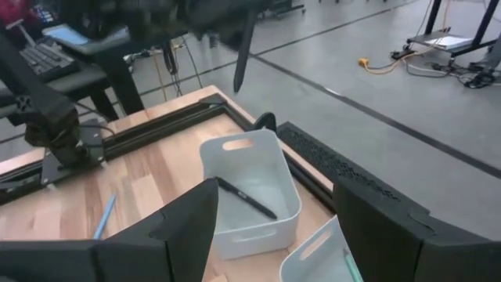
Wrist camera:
fingertip distance (the black pen at column 225, row 184) = 36cm
